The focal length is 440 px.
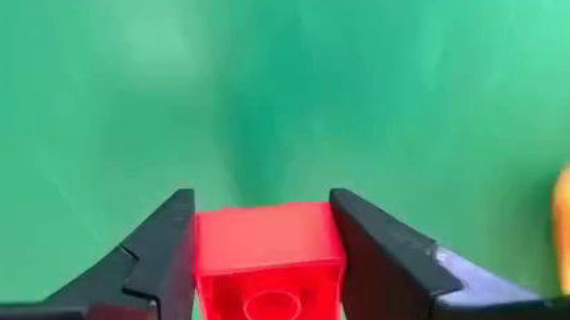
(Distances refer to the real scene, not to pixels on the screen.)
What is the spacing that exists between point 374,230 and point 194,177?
4.13 inches

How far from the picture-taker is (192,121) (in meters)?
0.169

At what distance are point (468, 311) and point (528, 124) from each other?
0.147m

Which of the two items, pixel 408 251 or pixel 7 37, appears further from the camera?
pixel 7 37

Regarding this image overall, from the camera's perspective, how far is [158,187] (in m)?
0.175

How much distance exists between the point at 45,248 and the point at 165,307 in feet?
0.456

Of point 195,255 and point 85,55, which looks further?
point 85,55

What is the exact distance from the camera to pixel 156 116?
16.7 cm

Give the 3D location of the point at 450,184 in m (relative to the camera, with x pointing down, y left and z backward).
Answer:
(0.009, -0.065, -0.187)

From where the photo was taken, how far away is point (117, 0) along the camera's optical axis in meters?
0.155

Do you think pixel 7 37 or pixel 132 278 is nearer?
pixel 132 278

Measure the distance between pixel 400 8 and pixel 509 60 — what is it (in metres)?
0.046

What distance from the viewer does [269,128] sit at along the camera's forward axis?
174 millimetres

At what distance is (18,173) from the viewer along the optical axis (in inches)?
6.60

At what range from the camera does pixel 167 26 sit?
16.0cm

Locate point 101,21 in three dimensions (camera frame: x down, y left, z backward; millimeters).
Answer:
(-52, 68, -156)

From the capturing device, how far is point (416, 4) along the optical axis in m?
0.167
